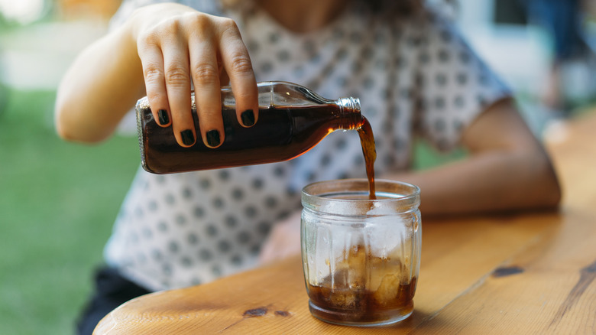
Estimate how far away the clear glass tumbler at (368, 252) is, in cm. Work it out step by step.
Edge pixels: (360, 179), (360, 326)
True size ≈ 15.4 cm
Size in pixels = 326 − 179 = 147 px
Focal length ≈ 580 px
Distance from the camera = focal length × true size ÷ size in pixels = 580 × 15.4 ÷ 147 = 60.8 cm
